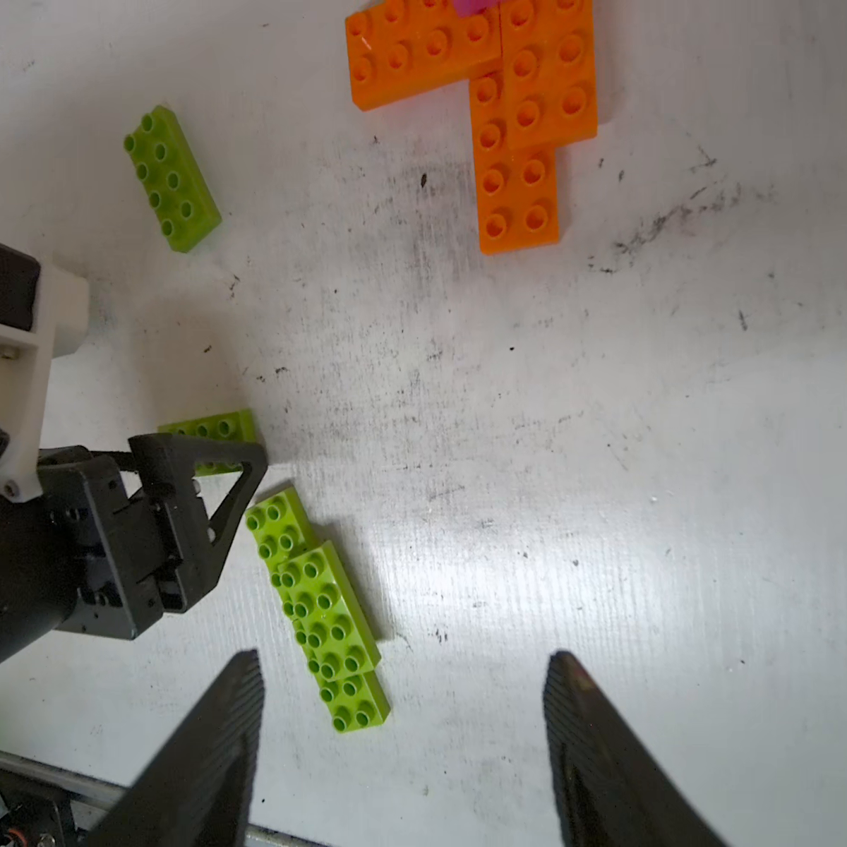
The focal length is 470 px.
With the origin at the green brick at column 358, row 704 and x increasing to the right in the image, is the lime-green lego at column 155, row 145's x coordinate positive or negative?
Negative.
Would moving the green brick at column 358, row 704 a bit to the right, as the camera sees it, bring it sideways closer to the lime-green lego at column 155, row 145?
No.
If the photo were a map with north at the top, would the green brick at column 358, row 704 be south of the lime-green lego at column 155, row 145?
Yes.
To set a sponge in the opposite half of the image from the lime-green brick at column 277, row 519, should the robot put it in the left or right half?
Right.
